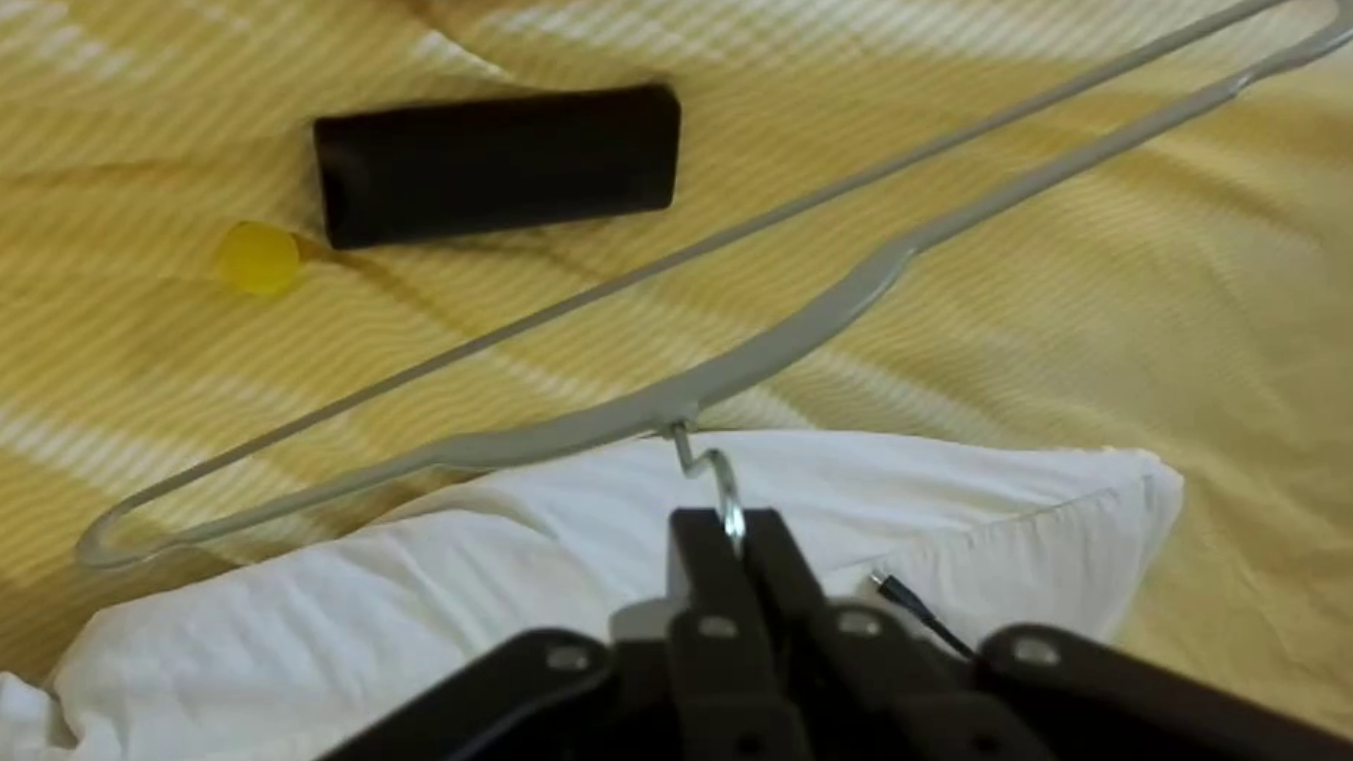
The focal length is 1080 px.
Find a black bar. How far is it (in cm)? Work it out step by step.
Position in the image: (497, 166)
Edges: (318, 185), (679, 142)
Span in the image = √((679 - 318)² + (185 - 142)²) = 364 px
Actual span ≈ 15.6 cm
Depth = focal length · actual span / span in the image = 1080 · 15.6 / 364 = 46.3 cm
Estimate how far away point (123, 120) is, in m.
0.401
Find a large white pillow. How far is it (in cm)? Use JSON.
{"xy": [255, 635], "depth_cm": 45.4}
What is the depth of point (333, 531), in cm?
54.1
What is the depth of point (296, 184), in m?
0.450
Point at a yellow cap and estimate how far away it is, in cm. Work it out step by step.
Position in the image: (258, 257)
Edges: (217, 258), (299, 258)
Span in the image = 299 - 217 = 82 px
Actual span ≈ 3.4 cm
Depth = focal length · actual span / span in the image = 1080 · 3.4 / 82 = 44.8 cm
